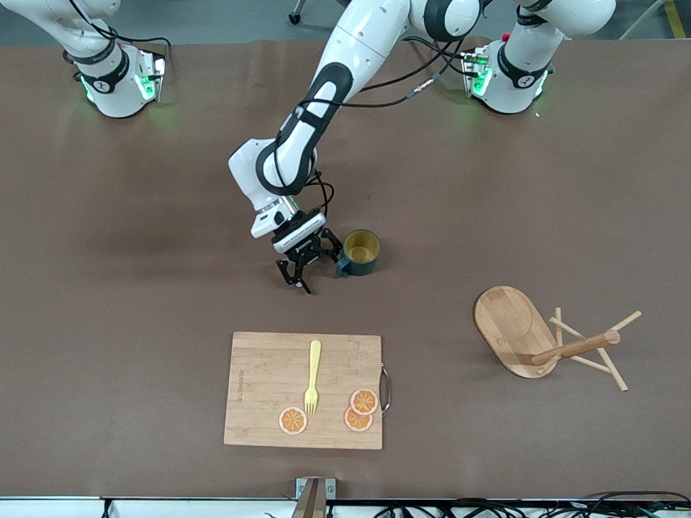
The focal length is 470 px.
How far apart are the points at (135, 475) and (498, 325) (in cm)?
84.0
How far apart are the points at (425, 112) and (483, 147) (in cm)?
17.9
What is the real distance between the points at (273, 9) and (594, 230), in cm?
203.5
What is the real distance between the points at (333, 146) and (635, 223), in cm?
76.8
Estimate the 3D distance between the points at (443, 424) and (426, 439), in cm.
4.7
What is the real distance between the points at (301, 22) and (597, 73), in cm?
158.2
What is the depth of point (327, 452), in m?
0.984
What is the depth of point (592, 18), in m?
0.909
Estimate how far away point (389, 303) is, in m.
1.098
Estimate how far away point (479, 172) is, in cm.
121.2
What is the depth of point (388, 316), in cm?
108.6
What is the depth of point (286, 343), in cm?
105.2
